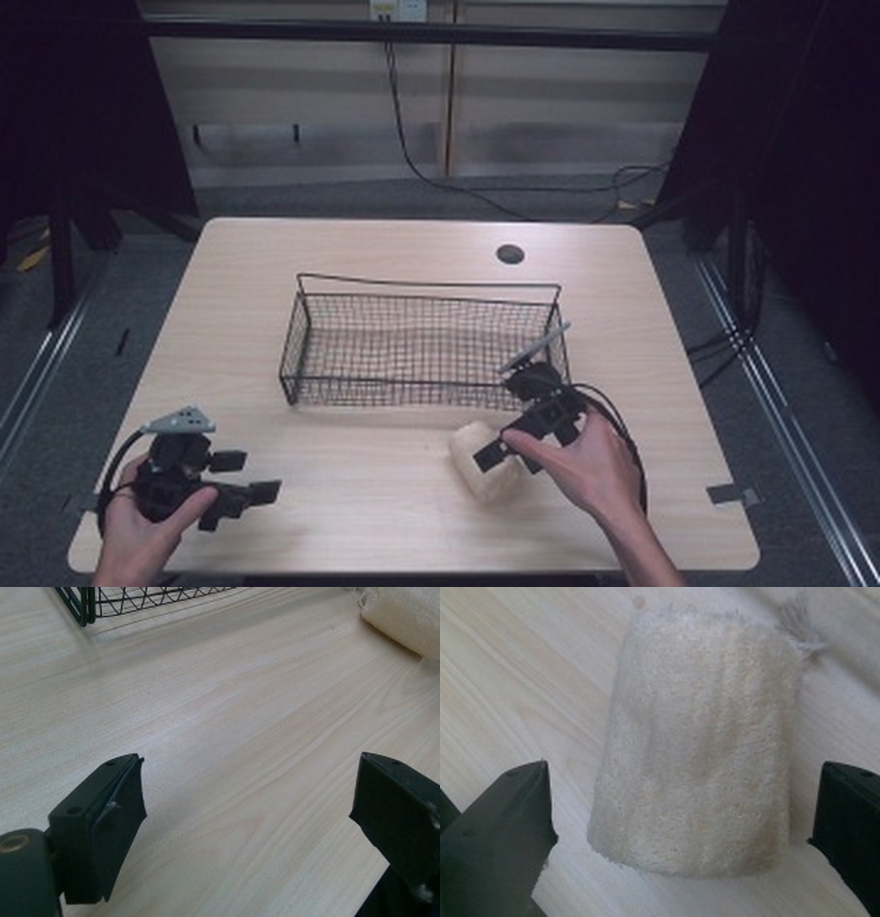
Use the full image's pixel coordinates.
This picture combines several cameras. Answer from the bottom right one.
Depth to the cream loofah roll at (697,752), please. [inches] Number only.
4.3
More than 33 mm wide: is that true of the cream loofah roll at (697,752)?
yes
